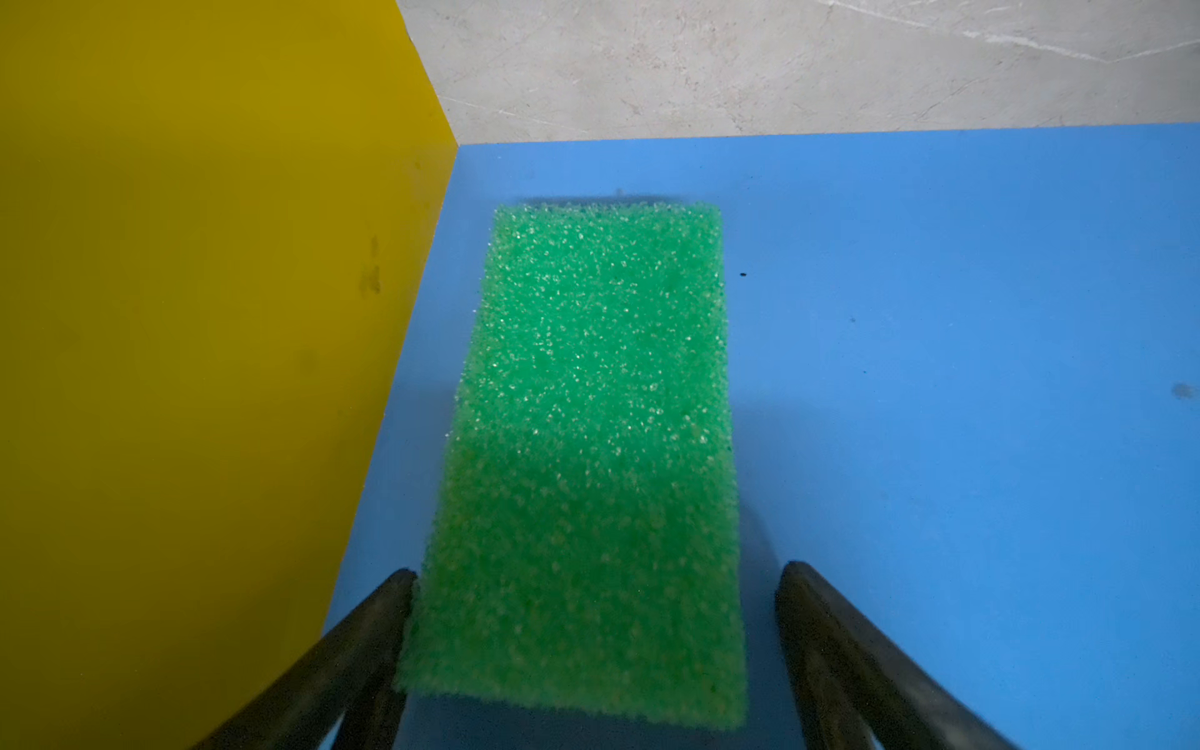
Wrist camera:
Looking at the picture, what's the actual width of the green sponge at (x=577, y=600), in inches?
About 2.6 inches.

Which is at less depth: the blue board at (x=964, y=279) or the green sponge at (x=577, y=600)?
The green sponge is nearer the lens.

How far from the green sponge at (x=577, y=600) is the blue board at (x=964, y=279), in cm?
Best guess: 14.1 centimetres.

